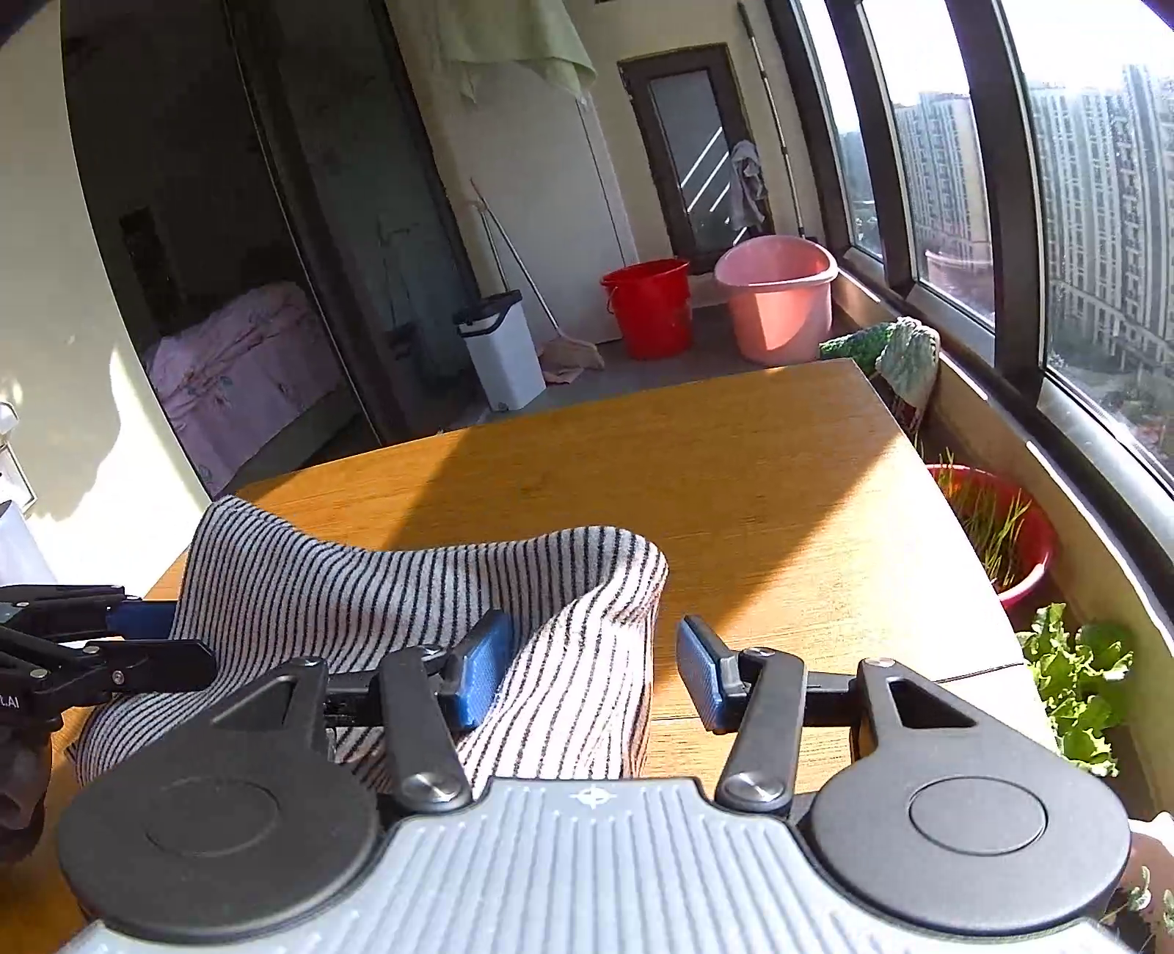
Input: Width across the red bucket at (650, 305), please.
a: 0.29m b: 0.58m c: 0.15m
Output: a
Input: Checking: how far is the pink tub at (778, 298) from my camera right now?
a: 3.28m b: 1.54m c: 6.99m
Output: b
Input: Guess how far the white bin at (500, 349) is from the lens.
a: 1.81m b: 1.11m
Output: a
